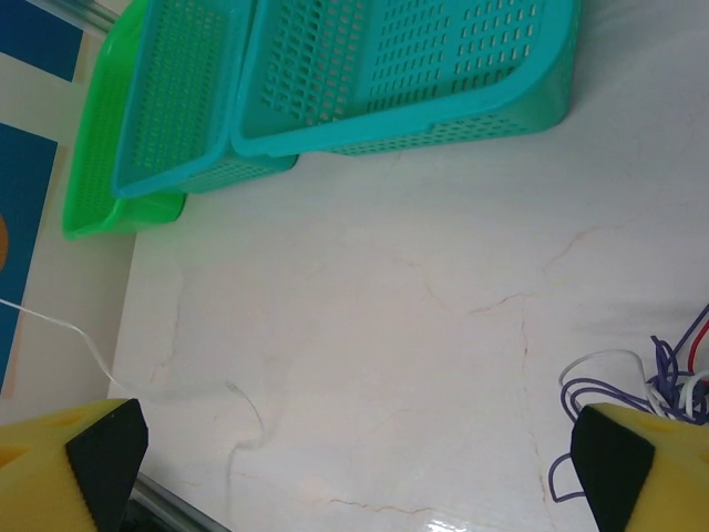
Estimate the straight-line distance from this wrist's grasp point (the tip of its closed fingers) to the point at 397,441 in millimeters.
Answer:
241

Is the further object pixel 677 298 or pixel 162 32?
pixel 162 32

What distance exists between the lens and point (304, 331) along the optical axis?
0.403m

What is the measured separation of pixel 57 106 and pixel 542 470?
0.842 metres

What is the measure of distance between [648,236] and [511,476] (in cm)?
15.6

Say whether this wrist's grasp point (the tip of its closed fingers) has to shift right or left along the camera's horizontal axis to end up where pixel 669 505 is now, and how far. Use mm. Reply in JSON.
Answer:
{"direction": "right", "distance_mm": 48}

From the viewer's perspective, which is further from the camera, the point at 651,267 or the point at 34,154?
the point at 34,154

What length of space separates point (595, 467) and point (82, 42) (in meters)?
0.933

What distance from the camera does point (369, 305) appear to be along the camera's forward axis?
35.6cm

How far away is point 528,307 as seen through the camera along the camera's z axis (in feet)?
0.880

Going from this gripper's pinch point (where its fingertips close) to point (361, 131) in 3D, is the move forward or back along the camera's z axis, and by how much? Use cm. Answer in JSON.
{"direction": "forward", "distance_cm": 15.4}

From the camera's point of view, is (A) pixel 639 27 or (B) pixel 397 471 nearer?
(A) pixel 639 27

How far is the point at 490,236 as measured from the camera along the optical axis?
29.5 cm

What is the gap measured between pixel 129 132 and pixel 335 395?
41.6 centimetres

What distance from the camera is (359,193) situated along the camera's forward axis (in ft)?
1.275

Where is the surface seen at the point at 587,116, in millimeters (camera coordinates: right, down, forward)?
(145, -92, 266)

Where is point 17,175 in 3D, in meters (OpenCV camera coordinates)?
(-0.517, -0.139, 0.664)

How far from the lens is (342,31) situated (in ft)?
1.307

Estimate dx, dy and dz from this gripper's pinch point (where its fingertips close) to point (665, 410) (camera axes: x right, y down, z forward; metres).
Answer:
(0.153, 0.038, 0.119)

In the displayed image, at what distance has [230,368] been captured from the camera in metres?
0.470

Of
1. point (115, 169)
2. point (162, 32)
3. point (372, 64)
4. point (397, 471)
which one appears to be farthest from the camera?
point (162, 32)

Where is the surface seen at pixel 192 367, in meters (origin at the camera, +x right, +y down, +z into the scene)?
(-0.194, 0.123, 0.526)

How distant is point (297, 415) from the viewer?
38.7 cm

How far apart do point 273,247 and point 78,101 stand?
0.537 meters

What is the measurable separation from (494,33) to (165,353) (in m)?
0.527

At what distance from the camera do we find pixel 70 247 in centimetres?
71.0

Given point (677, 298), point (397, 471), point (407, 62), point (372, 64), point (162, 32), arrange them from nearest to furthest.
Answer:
1. point (677, 298)
2. point (397, 471)
3. point (407, 62)
4. point (372, 64)
5. point (162, 32)
